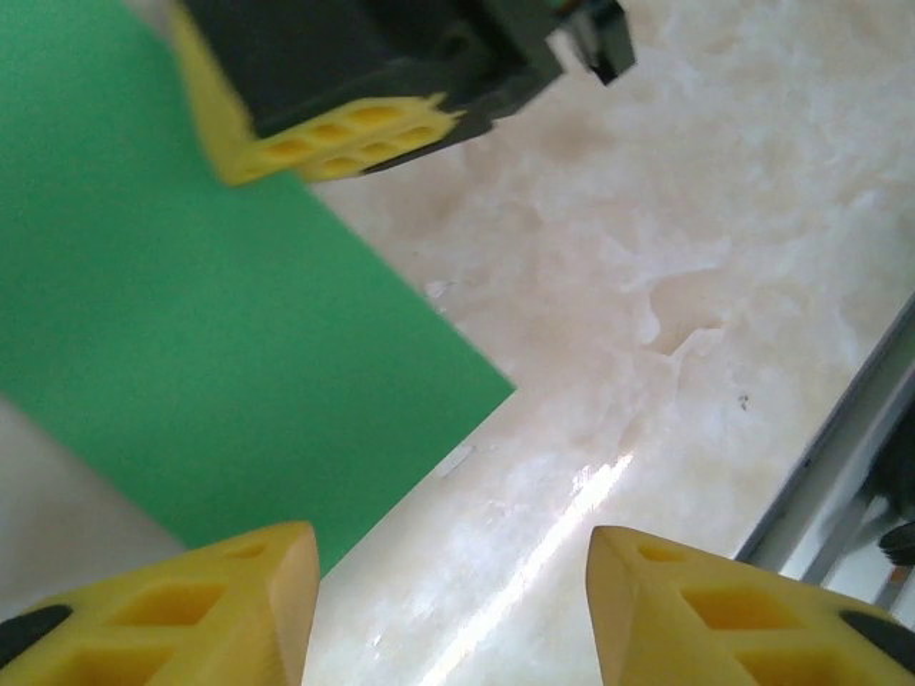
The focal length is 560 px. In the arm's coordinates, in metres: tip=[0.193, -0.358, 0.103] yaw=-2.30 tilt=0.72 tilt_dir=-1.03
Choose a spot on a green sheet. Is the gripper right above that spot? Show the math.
Green sheet: at (205, 335)
Spot straight below the gripper: (378, 517)
Offset right in the image ≈ -0.051 m
Offset up in the image ≈ 0.048 m
Image right, in the arm's axes = (cos(yaw), sin(yaw)) = (cos(-2.30), sin(-2.30)) = (-0.666, -0.746)
Image up, in the arm's axes = (-sin(yaw), cos(yaw)) = (0.746, -0.666)
Move = offset right × image right + offset up × image up = -0.051 × (-0.666, -0.746) + 0.048 × (0.746, -0.666) = (0.070, 0.006) m
New position = tip + move = (0.193, -0.358) + (0.070, 0.006) = (0.263, -0.352) m
Distance to move = √(0.070² + 0.006²) = 0.070 m
Lined up (within 0.02 m)? 0.070 ≥ 0.02, so no
